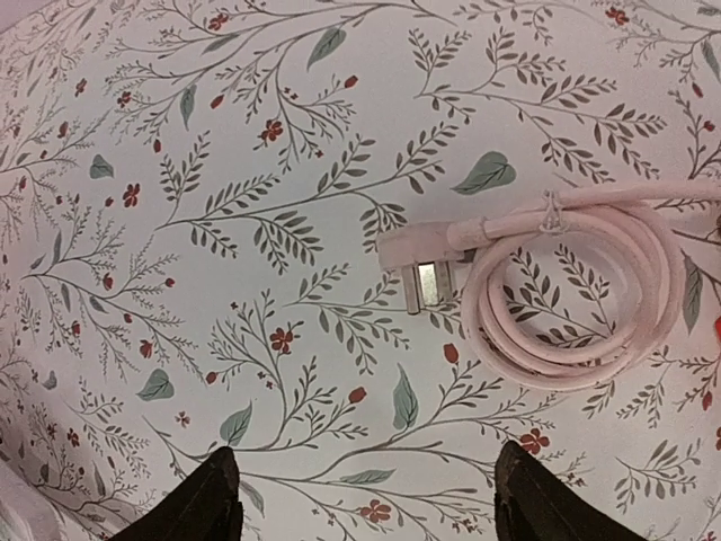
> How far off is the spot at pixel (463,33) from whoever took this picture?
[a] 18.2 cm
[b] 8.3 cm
a
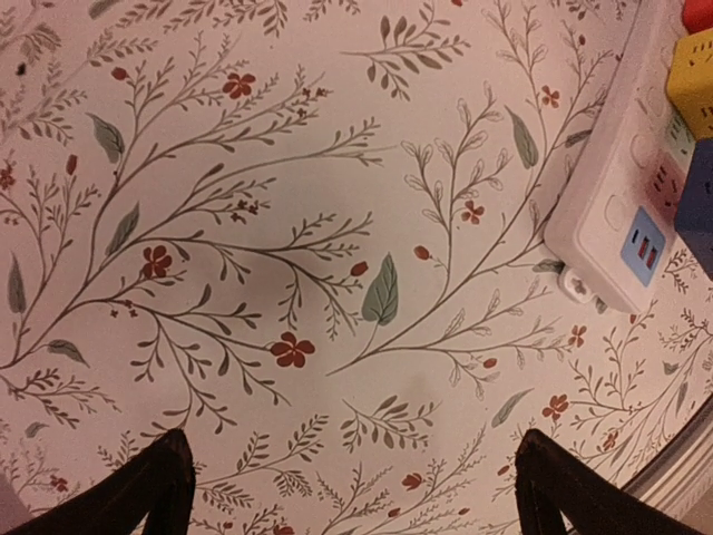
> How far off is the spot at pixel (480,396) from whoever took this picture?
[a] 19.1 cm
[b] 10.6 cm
a
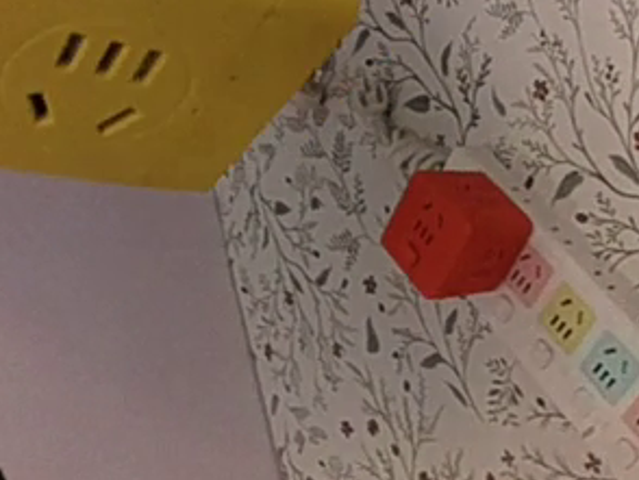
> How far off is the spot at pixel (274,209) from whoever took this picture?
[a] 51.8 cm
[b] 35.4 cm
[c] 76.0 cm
c
